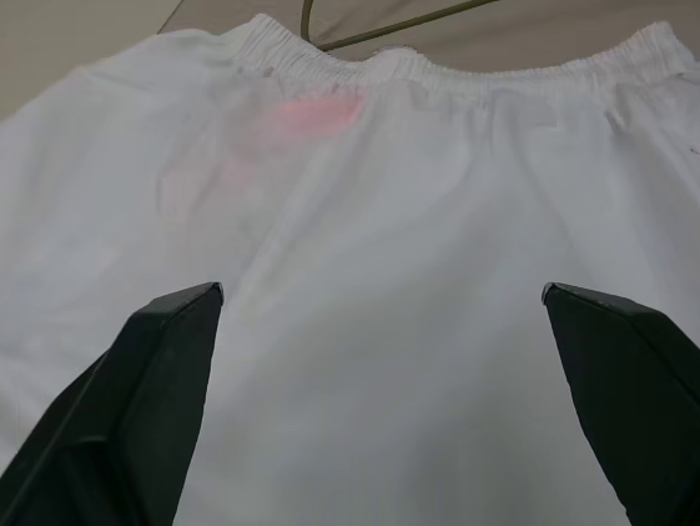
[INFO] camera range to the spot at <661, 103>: 23.5 cm
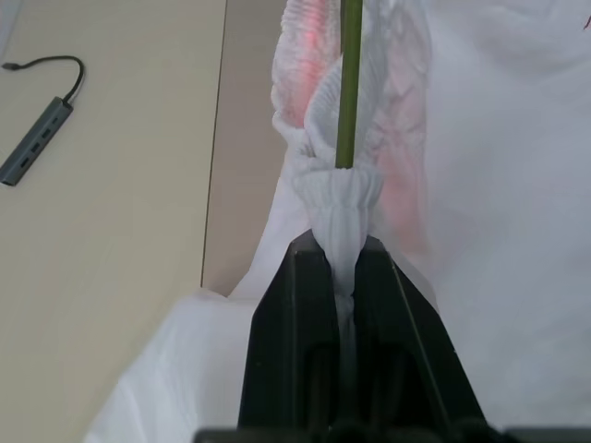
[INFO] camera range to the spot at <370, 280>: 6.7 cm
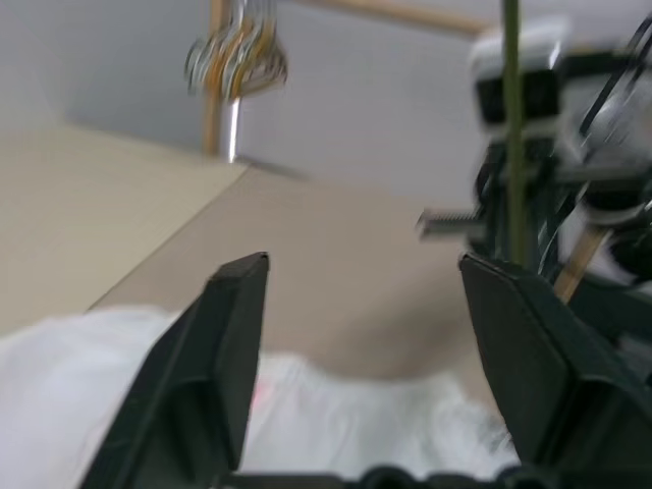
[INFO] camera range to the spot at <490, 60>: 19.9 cm
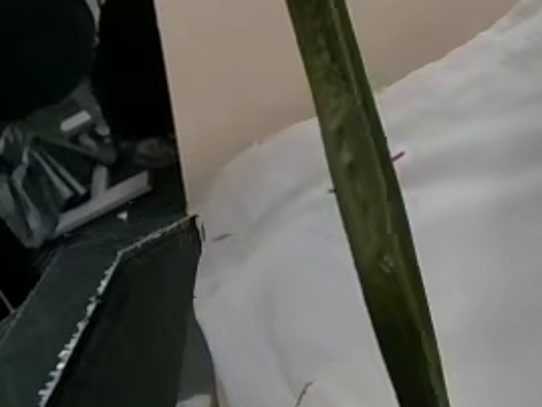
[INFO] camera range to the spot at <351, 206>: 8.8 cm
